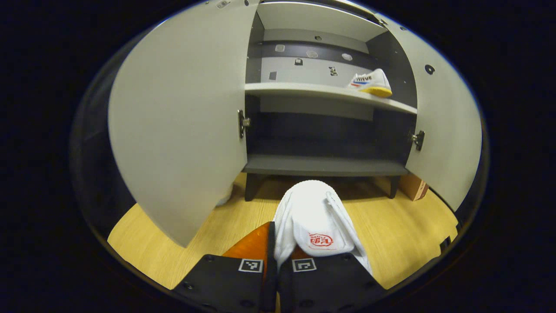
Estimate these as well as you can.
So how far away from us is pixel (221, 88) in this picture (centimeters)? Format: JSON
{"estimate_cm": 17.4}
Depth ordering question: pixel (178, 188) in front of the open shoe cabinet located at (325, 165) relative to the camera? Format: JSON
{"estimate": true}
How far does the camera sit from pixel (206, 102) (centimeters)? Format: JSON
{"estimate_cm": 14.8}
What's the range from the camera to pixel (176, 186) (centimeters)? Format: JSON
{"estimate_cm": 10.9}
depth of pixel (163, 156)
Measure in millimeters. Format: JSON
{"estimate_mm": 93}
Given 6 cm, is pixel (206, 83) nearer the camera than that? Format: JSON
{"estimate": false}
